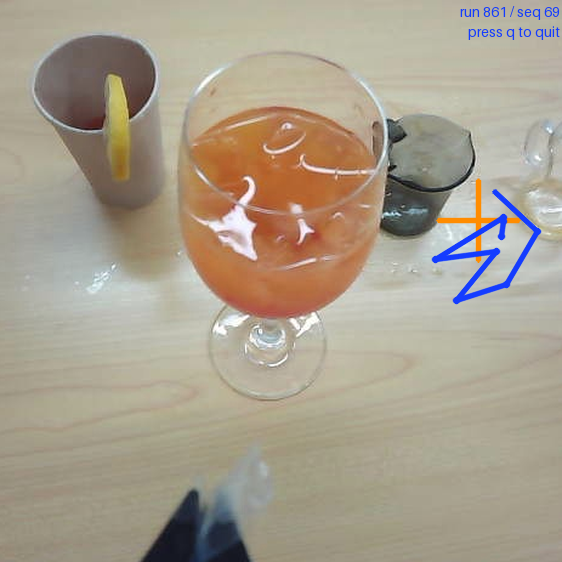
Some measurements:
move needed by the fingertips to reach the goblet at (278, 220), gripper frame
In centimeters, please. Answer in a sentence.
Seen from the gripper's frame, the fingertips reach the goblet at (278, 220) by moving 1.5 cm right, 1.6 cm up and 9.6 cm forward.
